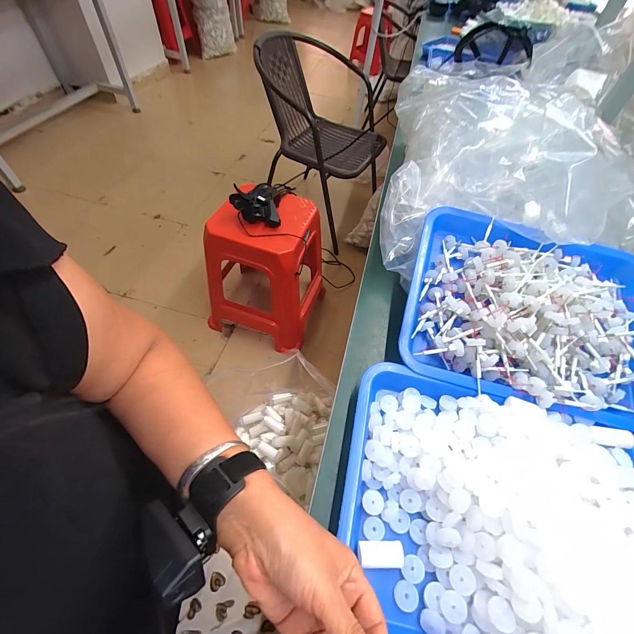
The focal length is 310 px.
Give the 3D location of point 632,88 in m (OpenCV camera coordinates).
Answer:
(0.665, -0.482, 0.643)

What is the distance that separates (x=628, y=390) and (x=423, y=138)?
509 millimetres

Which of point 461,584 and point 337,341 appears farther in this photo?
point 337,341

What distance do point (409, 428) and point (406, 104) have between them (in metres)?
0.780

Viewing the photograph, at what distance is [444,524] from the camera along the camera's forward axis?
0.294 meters

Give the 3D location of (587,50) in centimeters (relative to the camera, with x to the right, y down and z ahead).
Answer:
(69.0, -68.0, 77.8)

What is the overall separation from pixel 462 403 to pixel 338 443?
15.4 cm

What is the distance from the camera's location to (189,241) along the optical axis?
5.320ft

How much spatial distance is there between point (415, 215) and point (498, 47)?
1558 mm

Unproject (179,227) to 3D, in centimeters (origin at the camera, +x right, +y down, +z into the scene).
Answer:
(-70.8, -46.4, 163.8)

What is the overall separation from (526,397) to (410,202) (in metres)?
0.303

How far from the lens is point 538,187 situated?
1.567ft

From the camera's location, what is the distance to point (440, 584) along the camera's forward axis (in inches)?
11.01

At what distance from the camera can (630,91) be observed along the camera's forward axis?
0.647m

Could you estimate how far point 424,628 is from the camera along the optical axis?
10.60 inches

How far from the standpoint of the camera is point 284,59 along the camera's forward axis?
129.7 cm

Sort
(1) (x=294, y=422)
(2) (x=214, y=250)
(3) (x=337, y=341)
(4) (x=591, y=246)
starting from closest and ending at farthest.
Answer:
(4) (x=591, y=246) < (1) (x=294, y=422) < (2) (x=214, y=250) < (3) (x=337, y=341)

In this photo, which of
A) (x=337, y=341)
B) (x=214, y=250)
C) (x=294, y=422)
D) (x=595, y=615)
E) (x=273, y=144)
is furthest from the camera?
(x=273, y=144)

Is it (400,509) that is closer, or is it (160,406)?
(160,406)

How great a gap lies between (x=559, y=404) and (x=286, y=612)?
353 millimetres

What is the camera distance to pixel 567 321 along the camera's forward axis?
36.6cm

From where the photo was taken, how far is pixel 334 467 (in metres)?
0.346

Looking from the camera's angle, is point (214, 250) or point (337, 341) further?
point (337, 341)
